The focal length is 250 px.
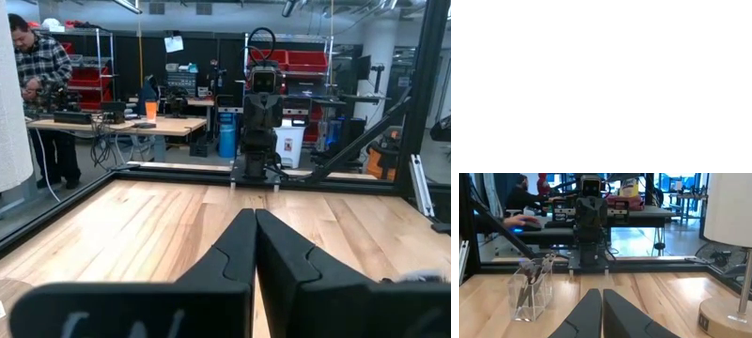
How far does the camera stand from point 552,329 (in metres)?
0.475

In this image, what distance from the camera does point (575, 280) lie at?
73.0 cm

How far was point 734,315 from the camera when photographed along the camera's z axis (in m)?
0.483

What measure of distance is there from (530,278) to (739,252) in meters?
2.948

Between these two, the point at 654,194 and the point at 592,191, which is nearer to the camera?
the point at 592,191

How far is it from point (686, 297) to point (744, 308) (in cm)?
15.9

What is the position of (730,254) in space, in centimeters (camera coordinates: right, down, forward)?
(134.9, -0.8, 286.6)

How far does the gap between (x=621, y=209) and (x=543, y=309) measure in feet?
2.453

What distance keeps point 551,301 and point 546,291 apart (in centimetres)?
3.0

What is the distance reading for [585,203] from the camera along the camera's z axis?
0.611 metres

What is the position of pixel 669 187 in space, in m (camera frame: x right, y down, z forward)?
(1.268, -1.361, 5.200)

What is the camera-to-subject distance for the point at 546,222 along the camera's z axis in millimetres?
1273

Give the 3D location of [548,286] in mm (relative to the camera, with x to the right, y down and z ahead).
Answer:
(-143, 76, 604)

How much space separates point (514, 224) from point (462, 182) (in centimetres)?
47.2

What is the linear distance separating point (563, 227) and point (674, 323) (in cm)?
81.9

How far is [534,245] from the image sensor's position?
111.8 cm

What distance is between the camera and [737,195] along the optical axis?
397 millimetres

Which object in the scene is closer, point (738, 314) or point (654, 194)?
point (738, 314)

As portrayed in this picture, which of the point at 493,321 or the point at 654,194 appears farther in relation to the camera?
the point at 654,194

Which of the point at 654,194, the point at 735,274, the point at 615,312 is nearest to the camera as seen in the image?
the point at 615,312

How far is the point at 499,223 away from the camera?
73.2cm

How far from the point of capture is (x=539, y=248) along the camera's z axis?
3.695 ft

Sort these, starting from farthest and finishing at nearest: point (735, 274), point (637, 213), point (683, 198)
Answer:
point (683, 198) > point (637, 213) > point (735, 274)
